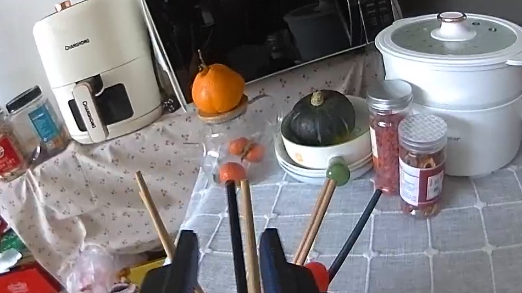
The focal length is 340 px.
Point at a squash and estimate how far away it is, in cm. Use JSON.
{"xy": [321, 117], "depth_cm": 46.4}
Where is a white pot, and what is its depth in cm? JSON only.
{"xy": [464, 65], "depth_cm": 29.9}
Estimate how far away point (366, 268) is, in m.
0.344
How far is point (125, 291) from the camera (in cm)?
74.9
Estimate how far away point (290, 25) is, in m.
0.575
